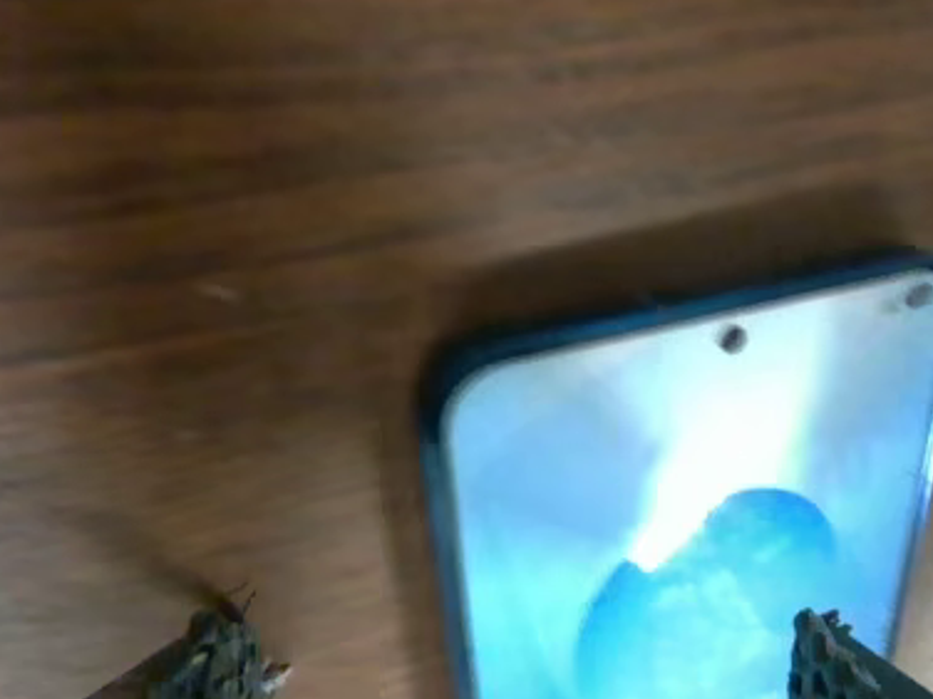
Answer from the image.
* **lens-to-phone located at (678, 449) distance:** 4 inches.
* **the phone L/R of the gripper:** Right.
